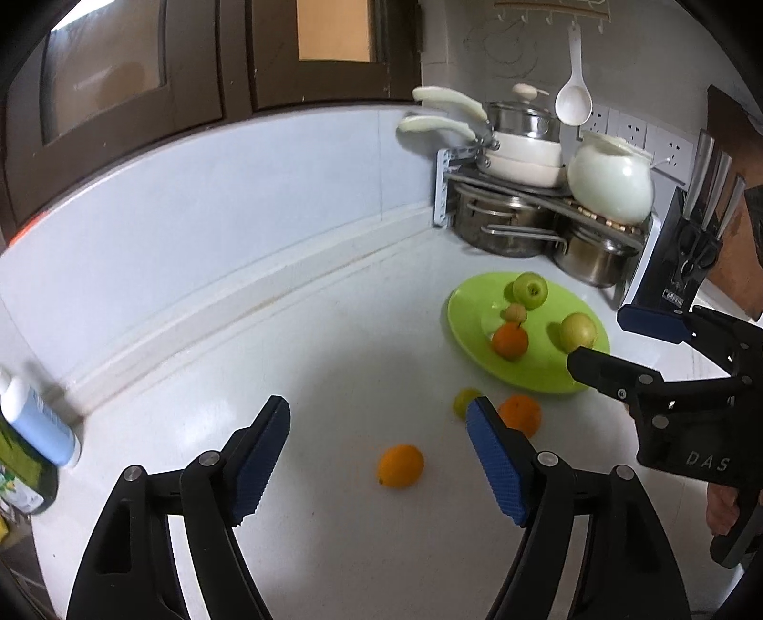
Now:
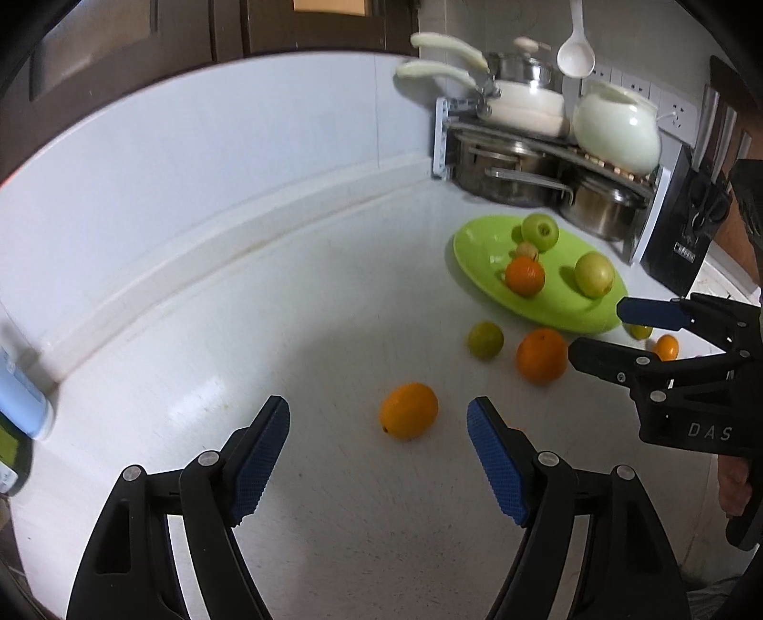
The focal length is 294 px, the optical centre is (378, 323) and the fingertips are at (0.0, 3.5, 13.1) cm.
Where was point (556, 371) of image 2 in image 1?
[532, 430]
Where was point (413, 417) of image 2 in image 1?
[405, 472]
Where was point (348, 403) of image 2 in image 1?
[351, 455]
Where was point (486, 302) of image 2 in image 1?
[473, 367]
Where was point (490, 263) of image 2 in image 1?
[481, 325]
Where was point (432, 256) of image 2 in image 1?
[429, 315]
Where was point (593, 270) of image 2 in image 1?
[576, 330]
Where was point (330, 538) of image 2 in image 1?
[335, 563]
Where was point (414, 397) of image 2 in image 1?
[405, 456]
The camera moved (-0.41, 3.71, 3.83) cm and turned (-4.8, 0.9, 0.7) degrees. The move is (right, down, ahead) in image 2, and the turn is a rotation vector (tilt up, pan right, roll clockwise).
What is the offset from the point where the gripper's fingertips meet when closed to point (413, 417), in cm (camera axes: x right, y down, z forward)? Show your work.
Match in image 1: (405, 472)
Lens distortion: too large to triangulate
Estimated depth: about 16.2 cm
Right of the camera: about 2.0 cm
Down from the camera: about 5.4 cm
Offset = (right, down, depth) - fingertips = (2.0, 5.4, 16.2) - (0.0, 3.5, 13.1) = (2.0, 1.9, 3.1) cm
If I closed now, would that point be between the fingertips? no
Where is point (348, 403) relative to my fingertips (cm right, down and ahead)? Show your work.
Match in image 1: (351, 455)
Lens distortion: too large to triangulate
Estimated depth: about 19.6 cm
Right of the camera: about -2.1 cm
Down from the camera: about 5.5 cm
Offset = (right, down, depth) - fingertips = (-2.1, 5.5, 19.6) - (0.0, 3.5, 13.1) = (-2.1, 2.0, 6.5) cm
If I closed now, would that point be between the fingertips? no
